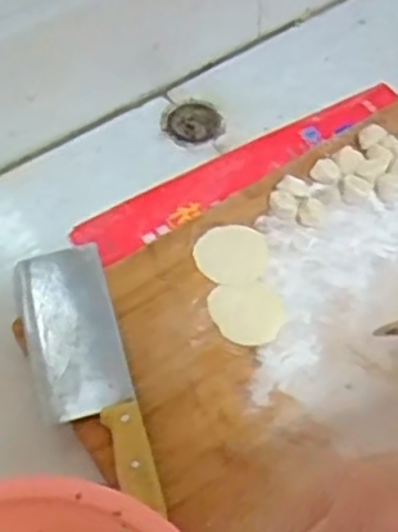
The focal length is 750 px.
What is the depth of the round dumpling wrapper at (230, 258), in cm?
72.2
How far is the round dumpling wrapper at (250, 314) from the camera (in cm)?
68.4
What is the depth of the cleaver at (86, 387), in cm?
64.7
